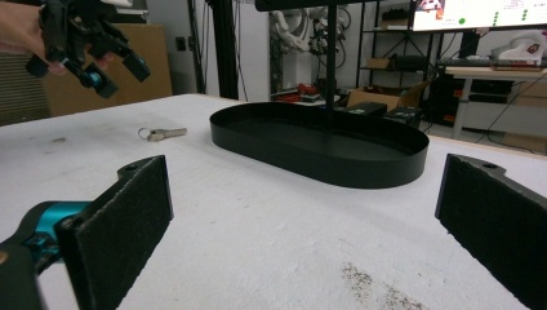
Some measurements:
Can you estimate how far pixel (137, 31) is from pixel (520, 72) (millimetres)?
2054 millimetres.
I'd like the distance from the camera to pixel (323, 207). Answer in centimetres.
23.9 centimetres.
